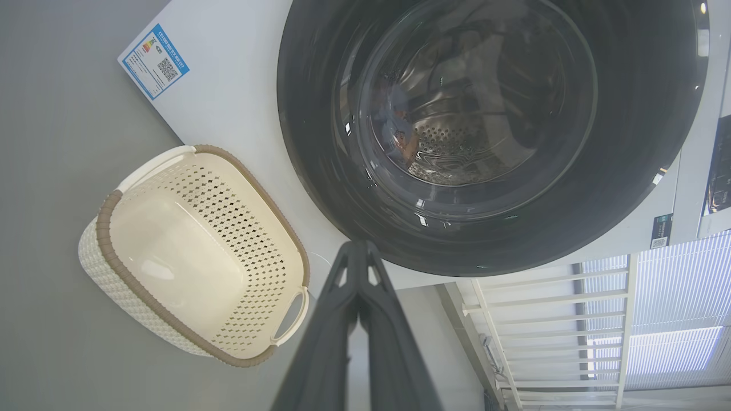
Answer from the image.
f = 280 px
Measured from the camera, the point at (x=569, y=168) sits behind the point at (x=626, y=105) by 0.06 m.
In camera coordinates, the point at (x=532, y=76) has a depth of 0.34 m.
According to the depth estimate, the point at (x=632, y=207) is 0.33 m from the camera.
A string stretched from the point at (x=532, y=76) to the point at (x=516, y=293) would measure 1.57 m.
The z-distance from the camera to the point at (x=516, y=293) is 1.59 m.
